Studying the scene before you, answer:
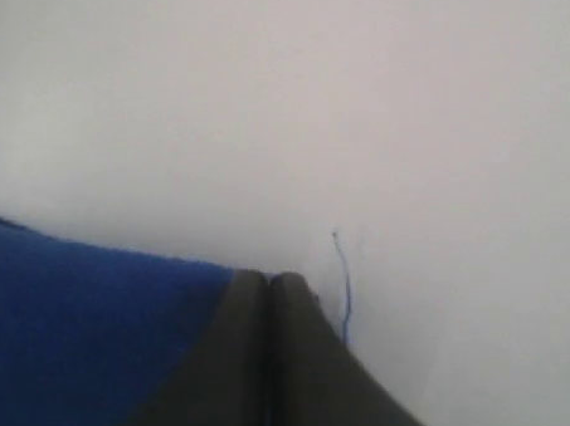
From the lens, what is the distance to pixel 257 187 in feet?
0.493

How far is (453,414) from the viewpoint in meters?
0.139

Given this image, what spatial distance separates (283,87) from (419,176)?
4.0 cm

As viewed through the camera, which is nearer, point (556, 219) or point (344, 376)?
point (344, 376)

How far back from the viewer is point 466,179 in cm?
14.7

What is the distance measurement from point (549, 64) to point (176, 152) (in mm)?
93

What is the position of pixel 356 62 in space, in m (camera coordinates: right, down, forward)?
(0.018, -0.038, 0.154)

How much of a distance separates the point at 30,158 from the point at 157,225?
3.8cm

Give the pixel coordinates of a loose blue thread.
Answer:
(347, 305)

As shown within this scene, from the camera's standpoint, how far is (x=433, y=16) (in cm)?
15.4

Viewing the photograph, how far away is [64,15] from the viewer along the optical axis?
0.162 meters

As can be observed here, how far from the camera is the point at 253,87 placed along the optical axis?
15.5cm

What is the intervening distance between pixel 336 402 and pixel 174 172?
8.9 centimetres

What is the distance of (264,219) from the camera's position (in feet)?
0.489

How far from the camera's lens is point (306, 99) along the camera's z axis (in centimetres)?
15.3

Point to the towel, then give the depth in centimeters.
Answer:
(5, 346), 13.6 centimeters

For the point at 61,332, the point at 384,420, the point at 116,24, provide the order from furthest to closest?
the point at 116,24 > the point at 61,332 > the point at 384,420

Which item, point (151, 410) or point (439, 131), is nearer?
point (151, 410)

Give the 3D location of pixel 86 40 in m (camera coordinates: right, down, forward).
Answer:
(-0.053, -0.046, 0.160)
